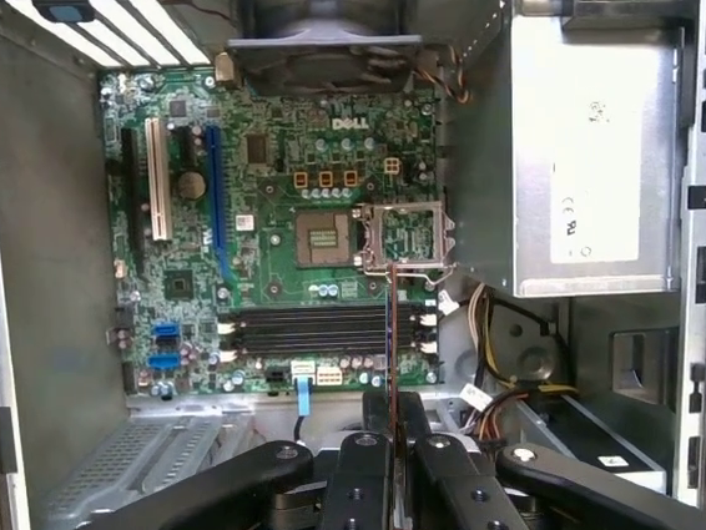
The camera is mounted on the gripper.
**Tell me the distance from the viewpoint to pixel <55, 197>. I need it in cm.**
About 30.6cm from the camera.

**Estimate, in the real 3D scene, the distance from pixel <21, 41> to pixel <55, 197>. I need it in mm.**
It comes to 89mm.

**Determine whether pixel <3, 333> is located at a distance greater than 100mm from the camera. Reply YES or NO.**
YES.

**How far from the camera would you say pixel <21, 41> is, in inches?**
Close to 11.0in.

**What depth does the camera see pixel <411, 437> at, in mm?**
The depth is 126mm.

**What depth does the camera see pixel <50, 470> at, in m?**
Close to 0.287m.

